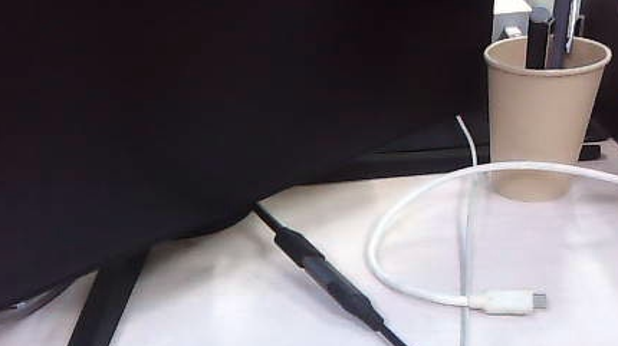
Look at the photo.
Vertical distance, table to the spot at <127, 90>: 12.8 centimeters
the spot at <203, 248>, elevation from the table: 0.0 centimeters
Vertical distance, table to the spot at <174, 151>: 9.2 centimeters
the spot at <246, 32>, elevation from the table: 14.0 centimeters
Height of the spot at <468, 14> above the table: 11.8 centimeters
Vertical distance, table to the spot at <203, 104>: 11.1 centimeters
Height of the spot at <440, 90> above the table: 7.4 centimeters
